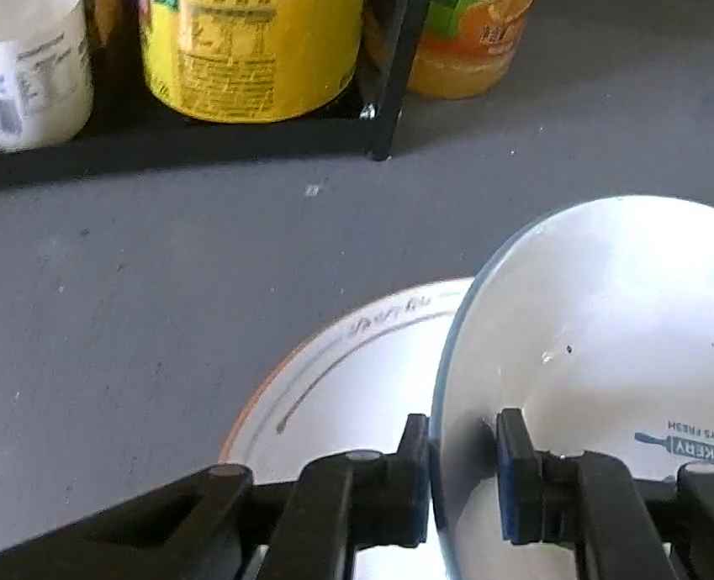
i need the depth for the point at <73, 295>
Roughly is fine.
Roughly 23 cm.
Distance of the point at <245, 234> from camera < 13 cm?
No
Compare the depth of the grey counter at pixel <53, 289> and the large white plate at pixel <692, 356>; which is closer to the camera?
the large white plate
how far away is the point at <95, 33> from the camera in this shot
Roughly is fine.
It's 24 cm away.
